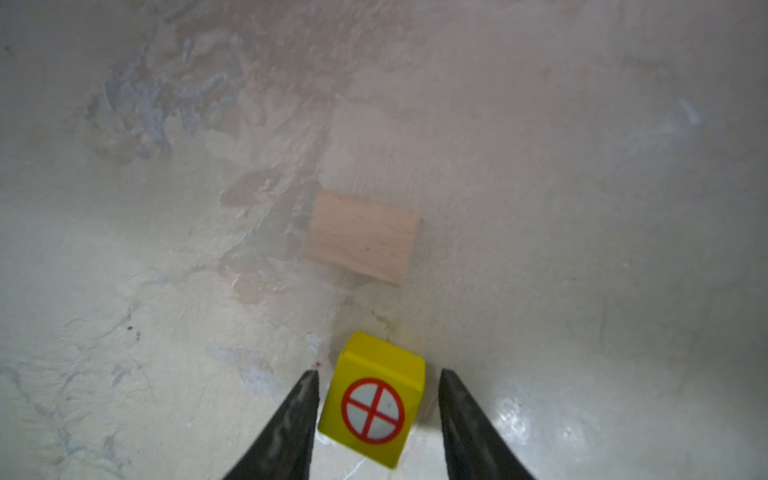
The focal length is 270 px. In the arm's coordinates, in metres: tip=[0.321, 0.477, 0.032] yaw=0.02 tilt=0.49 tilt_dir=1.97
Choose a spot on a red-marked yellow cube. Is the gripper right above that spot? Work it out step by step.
Red-marked yellow cube: at (374, 409)
Spot straight below the gripper: (376, 391)
Offset right in the image ≈ 0.001 m
Offset up in the image ≈ -0.001 m
Image right, in the arm's axes = (cos(yaw), sin(yaw)) = (cos(0.02), sin(0.02)) = (1.000, 0.020)
Image up, in the arm's axes = (-sin(yaw), cos(yaw)) = (-0.020, 1.000)
Move = offset right · image right + offset up · image up = 0.001 · (1.000, 0.020) + (-0.001) · (-0.020, 1.000) = (0.001, -0.001) m
Target = tip + move = (0.321, 0.477) + (0.001, -0.001) = (0.322, 0.476) m
Length of the move = √(0.001² + (-0.001)²) = 0.001 m
Lined up (within 0.02 m)? 0.001 < 0.02, so yes
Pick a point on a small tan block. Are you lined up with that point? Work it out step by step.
Small tan block: at (362, 237)
Spot straight below the gripper: (376, 391)
Offset right in the image ≈ 0.000 m
Offset up in the image ≈ 0.050 m
Image right, in the arm's axes = (cos(yaw), sin(yaw)) = (cos(0.02), sin(0.02)) = (1.000, 0.020)
Image up, in the arm's axes = (-sin(yaw), cos(yaw)) = (-0.020, 1.000)
Move = offset right · image right + offset up · image up = 0.000 · (1.000, 0.020) + 0.050 · (-0.020, 1.000) = (-0.001, 0.050) m
Target = tip + move = (0.321, 0.477) + (-0.001, 0.050) = (0.320, 0.527) m
Length of the move = √((-0.001)² + 0.050²) = 0.050 m
Lined up (within 0.02 m)? 0.050 ≥ 0.02, so no
